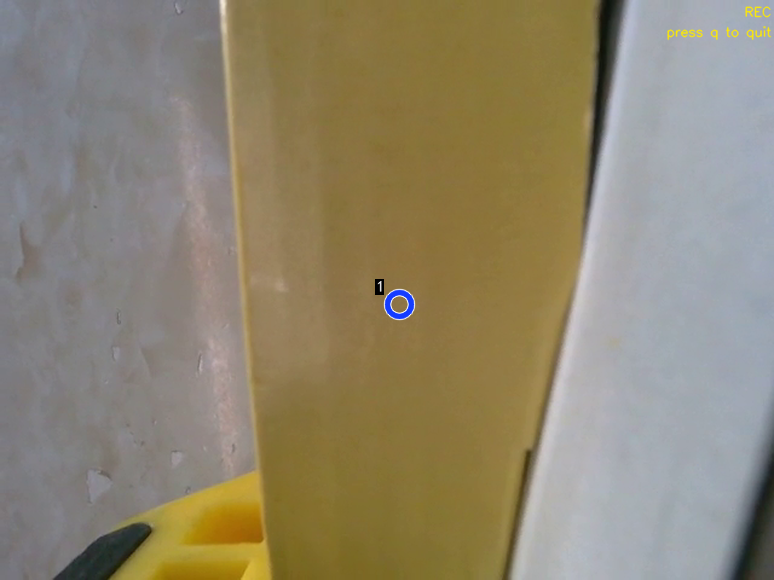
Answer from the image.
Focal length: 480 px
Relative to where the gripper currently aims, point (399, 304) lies 0.1 cm right and 5.1 cm up.
